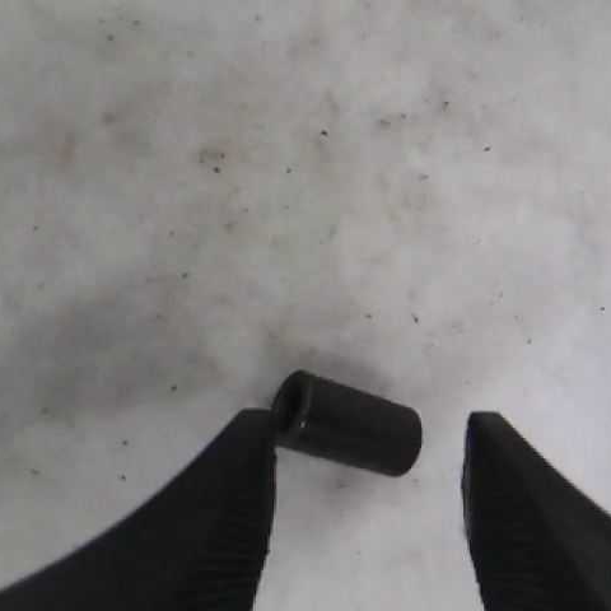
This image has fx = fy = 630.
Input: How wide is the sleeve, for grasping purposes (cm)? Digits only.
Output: 1.7
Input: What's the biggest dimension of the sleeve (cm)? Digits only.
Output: 3.7
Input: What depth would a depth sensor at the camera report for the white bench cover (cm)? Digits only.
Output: 16.2
